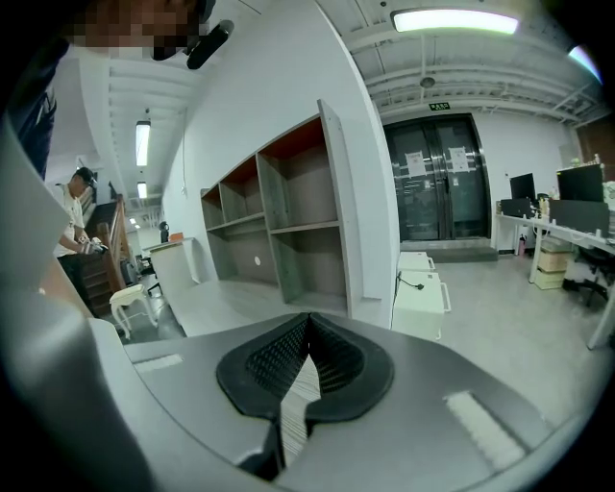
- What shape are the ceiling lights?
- The ceiling lights are long and rectangular.
- Which is more close to camera, the surface at <178, 240> or the shelving near <278, 222>?
- The shelving near <278, 222>.
- Find the distance between the surface at <198, 166> and the camera.
- About 101.2 centimeters.
- I wonder if the surface at <374, 297> is further away from the camera than the surface at <437, 177>. Yes or no?
- No.
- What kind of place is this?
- An indoor office or workspace
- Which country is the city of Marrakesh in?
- Marrakesh is in Morocco.
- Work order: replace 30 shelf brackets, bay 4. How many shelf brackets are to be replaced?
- The work order says to replace 30 shelf brackets.
- camera to the surface at <423, 294> distance pls
- About 63.6 centimeters.
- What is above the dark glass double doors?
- A small green sign
